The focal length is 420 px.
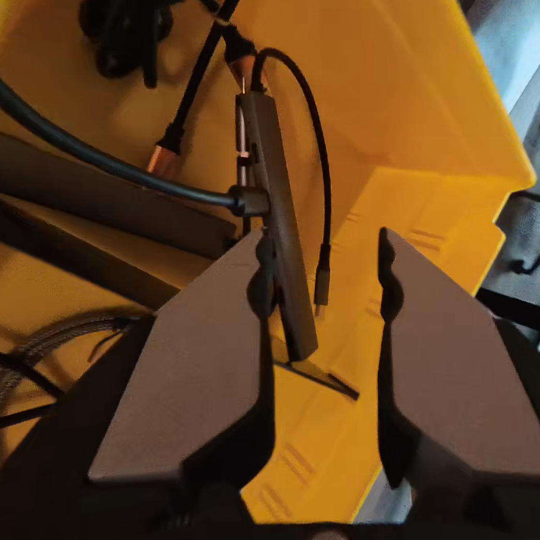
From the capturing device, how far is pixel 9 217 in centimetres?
15.7

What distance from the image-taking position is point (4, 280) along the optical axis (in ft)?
0.628

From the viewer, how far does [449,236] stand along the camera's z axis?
8.39 inches

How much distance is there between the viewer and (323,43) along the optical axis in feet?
0.632

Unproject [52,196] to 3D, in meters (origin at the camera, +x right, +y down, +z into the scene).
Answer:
(-0.084, -0.030, 0.182)

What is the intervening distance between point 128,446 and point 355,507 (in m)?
0.158

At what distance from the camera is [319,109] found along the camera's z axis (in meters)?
0.242

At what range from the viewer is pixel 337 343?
0.766ft

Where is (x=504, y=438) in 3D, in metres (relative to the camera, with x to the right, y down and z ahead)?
(0.039, 0.028, 0.063)

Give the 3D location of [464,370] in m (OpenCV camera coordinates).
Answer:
(0.038, 0.019, 0.075)

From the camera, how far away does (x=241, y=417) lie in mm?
72

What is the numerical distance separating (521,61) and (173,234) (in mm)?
307

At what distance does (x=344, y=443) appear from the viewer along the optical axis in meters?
0.206

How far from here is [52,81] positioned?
0.181 metres
